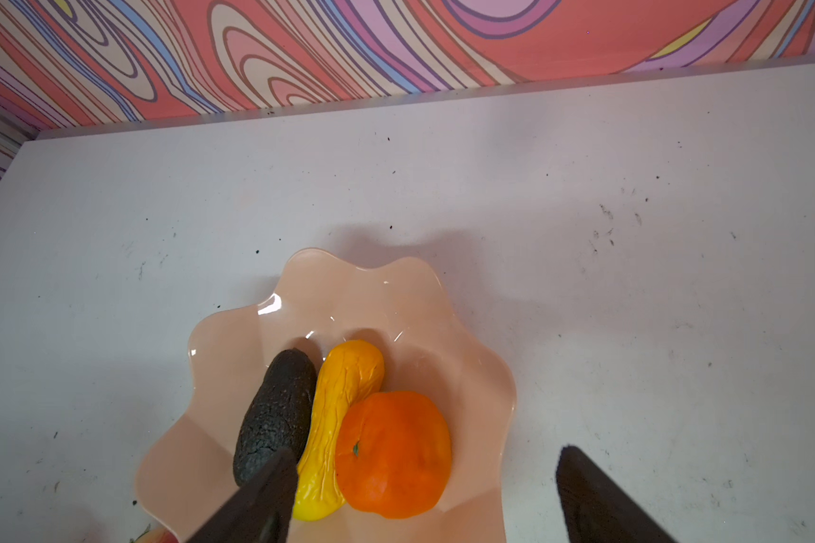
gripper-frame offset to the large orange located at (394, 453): 15 mm left, 78 mm down, 62 mm forward
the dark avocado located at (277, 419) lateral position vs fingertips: 100 mm left
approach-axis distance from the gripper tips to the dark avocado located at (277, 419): 100 mm
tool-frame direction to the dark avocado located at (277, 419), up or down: down
